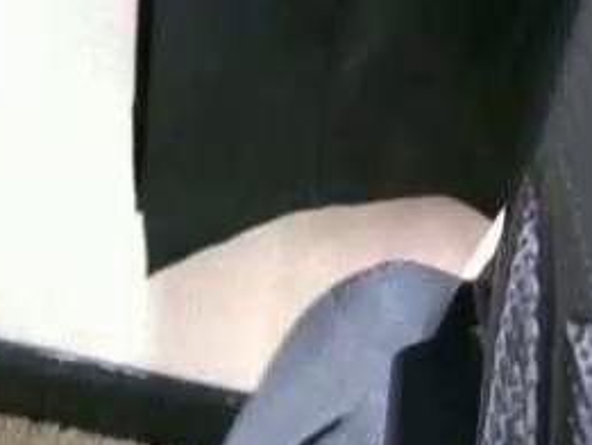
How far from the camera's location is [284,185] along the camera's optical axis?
0.36m

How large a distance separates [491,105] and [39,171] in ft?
0.77

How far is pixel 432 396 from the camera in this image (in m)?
0.12

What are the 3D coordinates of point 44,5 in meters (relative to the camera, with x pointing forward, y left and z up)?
(0.362, 0.109, 0.071)

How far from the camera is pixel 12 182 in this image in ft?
1.38

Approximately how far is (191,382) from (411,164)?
221 millimetres

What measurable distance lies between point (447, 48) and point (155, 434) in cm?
31.4

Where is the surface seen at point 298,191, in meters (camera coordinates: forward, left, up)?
(0.361, -0.003, 0.010)

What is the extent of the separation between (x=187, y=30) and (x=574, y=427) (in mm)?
258

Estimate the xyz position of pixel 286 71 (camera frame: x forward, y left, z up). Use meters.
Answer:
(0.327, 0.002, 0.048)

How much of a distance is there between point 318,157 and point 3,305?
228 millimetres

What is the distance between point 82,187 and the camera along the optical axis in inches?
16.59

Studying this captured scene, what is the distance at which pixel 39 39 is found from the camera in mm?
372

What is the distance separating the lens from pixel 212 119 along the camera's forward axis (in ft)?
1.10

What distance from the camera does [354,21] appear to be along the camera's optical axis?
1.038 ft

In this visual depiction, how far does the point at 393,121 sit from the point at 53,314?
0.808 feet

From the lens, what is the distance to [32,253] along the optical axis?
45.0 centimetres

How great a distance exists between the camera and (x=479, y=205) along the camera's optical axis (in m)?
0.38
